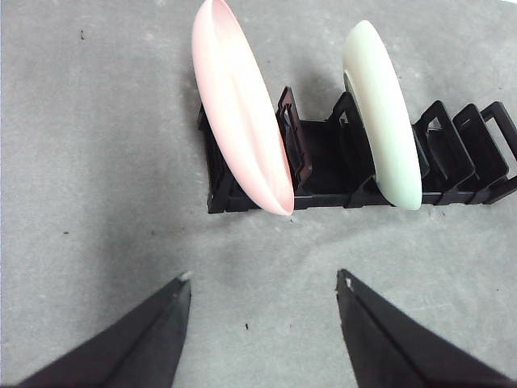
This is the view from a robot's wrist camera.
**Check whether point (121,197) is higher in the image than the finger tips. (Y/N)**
Y

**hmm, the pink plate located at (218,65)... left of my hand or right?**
left

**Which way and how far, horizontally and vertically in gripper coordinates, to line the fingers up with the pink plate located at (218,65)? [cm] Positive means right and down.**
(-3.4, -6.6)

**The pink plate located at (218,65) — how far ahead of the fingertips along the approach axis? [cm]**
17.1

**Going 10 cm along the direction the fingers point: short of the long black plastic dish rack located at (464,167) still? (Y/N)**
Y

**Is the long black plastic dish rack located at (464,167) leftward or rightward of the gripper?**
right

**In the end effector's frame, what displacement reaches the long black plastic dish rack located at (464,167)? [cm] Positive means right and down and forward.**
(22.9, 4.9, 30.5)

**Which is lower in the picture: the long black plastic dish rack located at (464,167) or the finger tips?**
the finger tips

